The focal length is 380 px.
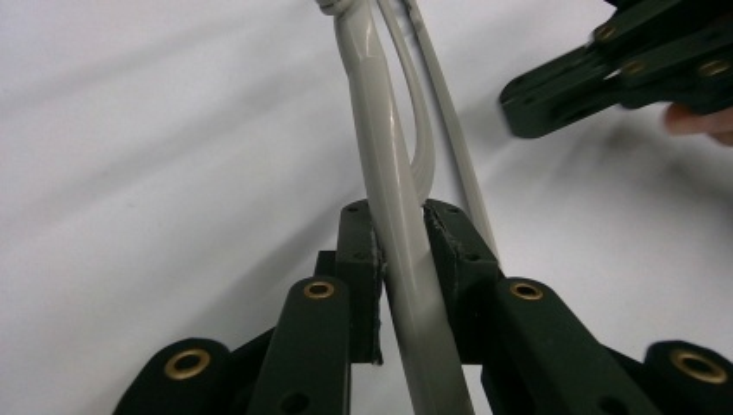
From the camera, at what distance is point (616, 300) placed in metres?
0.17

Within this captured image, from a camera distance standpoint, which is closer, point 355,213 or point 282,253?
point 355,213

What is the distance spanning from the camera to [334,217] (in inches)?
6.40

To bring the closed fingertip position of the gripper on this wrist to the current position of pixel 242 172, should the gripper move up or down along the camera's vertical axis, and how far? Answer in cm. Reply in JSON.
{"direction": "up", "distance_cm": 2.2}

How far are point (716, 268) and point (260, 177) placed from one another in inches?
9.07

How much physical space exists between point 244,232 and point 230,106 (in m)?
0.07

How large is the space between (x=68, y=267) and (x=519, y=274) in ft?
0.58

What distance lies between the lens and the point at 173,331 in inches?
4.99

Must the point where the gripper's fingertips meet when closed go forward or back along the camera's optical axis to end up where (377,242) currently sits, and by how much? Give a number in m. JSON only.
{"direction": "back", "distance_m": 0.024}

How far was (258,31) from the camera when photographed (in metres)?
0.22

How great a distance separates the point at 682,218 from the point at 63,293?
28.8 cm

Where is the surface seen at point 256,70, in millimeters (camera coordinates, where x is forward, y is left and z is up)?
(202, 58, 74)

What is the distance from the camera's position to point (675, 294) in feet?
0.57

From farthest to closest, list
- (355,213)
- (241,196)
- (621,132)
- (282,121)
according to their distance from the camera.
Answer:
(621,132), (282,121), (241,196), (355,213)

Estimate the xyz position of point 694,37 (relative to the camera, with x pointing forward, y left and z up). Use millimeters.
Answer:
(128, -113, 58)

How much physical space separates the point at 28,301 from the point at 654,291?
0.25m

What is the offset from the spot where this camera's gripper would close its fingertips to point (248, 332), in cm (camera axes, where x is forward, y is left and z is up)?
(1.8, 5.2, -3.8)

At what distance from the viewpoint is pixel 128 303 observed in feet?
0.42

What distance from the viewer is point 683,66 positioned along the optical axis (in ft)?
0.42

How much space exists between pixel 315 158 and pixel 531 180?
4.45 inches

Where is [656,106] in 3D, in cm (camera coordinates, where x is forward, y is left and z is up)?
(25.7, -20.2, 7.0)

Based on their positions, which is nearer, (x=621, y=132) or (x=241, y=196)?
(x=241, y=196)

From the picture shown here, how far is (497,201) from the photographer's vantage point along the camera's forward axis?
18.5 centimetres

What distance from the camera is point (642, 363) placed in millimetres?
60

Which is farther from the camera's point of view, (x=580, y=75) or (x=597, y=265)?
(x=597, y=265)

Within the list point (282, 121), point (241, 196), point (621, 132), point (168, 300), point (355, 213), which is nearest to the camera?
point (355, 213)

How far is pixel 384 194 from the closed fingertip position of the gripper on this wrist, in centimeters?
2.5
